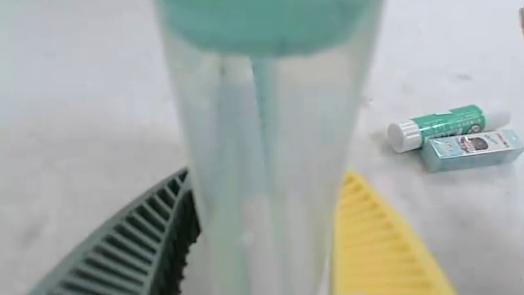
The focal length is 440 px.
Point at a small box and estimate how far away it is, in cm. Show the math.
Position in the image: (496, 147)
Endpoints: (423, 157), (521, 144)
Apparent size = √((521 - 423)² + (157 - 144)²) = 99 px
Real size ≈ 6.1 cm
Distance from the camera = focal length · real size / apparent size = 440 · 6.1 / 99 = 27.1 cm
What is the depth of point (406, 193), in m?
0.27
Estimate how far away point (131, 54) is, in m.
0.36
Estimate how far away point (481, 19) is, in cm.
39.5
